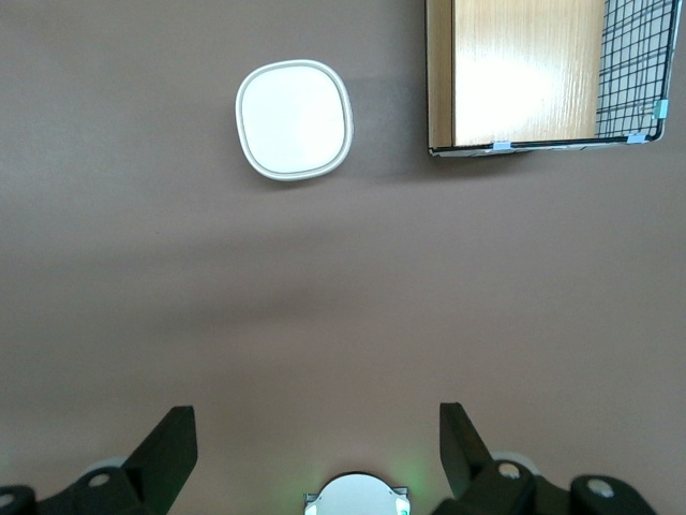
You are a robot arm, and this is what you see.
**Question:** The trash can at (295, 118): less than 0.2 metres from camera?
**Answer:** No.

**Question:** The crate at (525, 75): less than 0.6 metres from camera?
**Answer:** Yes.

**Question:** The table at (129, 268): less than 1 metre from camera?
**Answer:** Yes.

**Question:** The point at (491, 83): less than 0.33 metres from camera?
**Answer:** No.

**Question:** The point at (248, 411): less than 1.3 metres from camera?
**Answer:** Yes.

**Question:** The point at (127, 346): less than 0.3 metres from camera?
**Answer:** No.

